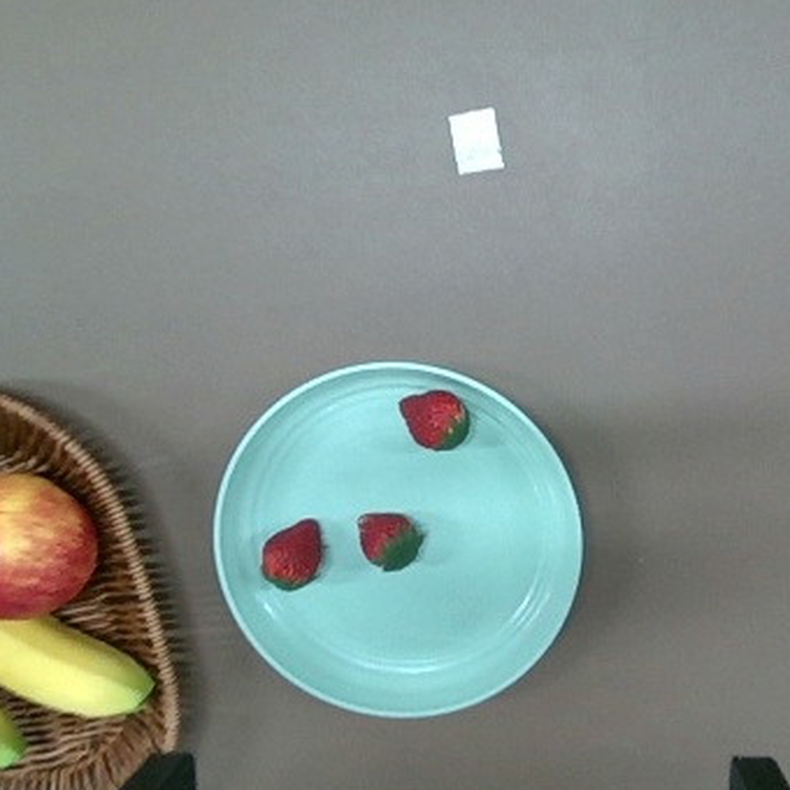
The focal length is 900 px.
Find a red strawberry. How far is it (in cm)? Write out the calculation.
Position in the image: (435, 414)
Edges: (428, 391), (443, 450)
Size in the image = sqrt((443 - 428)**2 + (450 - 391)**2) = 61 px
True size ~ 3.1 cm
Depth = focal length * true size / size in the image = 900 * 3.1 / 61 = 45.7 cm
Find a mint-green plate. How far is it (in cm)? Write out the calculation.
Position in the image: (426, 640)
Edges: (214, 540), (582, 540)
Size in the image = 582 - 214 = 368 px
True size ~ 19.9 cm
Depth = focal length * true size / size in the image = 900 * 19.9 / 368 = 48.7 cm
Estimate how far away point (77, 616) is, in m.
0.508
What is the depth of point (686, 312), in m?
0.482
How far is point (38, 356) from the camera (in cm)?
49.2
